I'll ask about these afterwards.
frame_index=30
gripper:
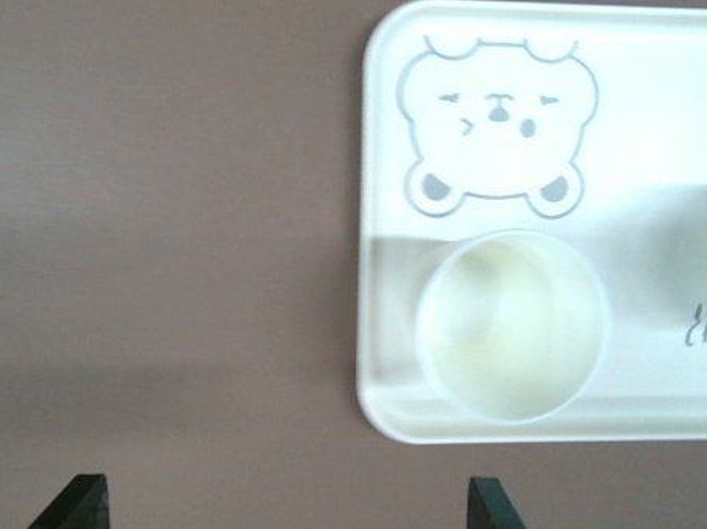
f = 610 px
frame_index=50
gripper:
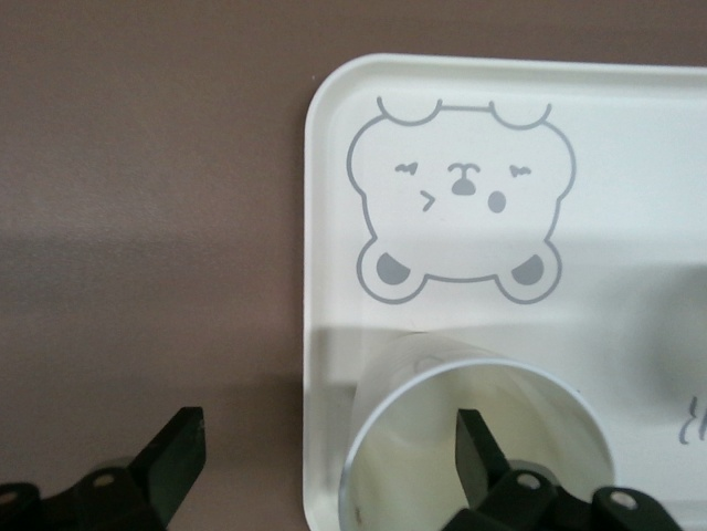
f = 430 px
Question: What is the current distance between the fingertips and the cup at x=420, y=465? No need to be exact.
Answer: 51 mm.

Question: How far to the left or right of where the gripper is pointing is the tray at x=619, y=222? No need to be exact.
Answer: Right by 130 mm.

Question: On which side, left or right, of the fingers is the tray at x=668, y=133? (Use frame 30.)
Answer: Right.

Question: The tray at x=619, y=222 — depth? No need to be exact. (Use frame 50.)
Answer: 194 mm.

